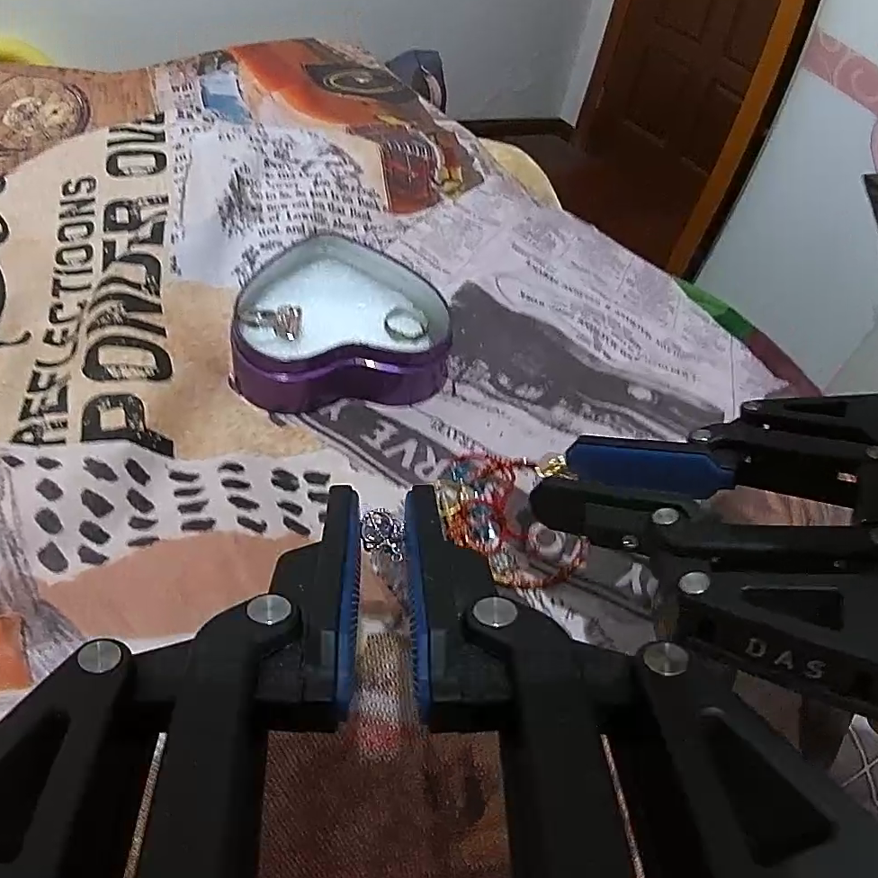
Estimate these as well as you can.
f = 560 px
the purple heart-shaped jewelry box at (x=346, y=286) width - 0.10 m
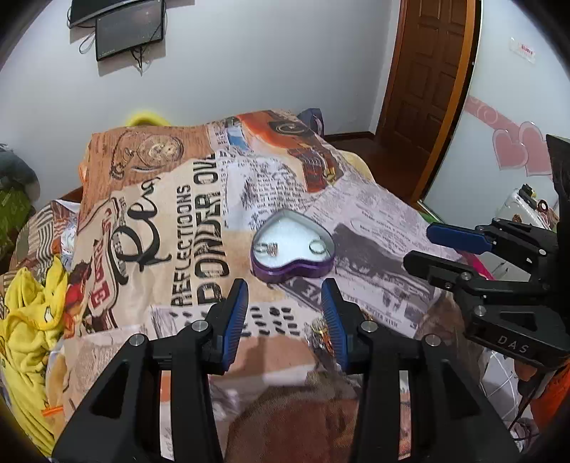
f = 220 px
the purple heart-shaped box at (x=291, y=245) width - 0.10 m
